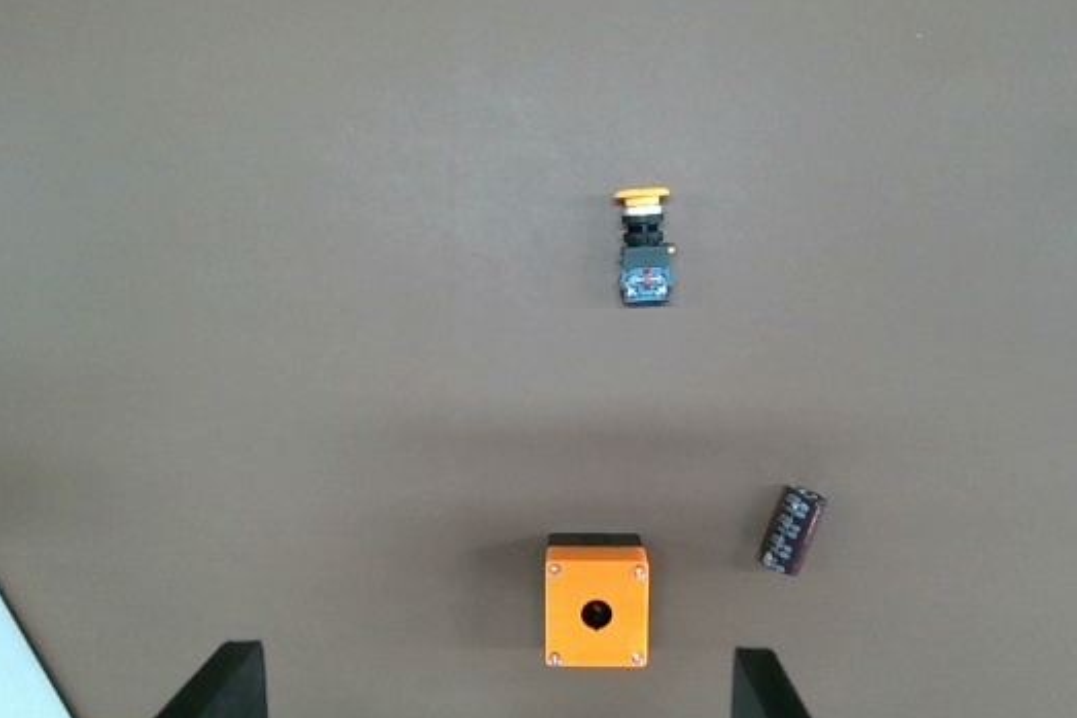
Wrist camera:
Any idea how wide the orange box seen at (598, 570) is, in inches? 2.8 inches
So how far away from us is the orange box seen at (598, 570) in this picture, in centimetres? 55.2 centimetres
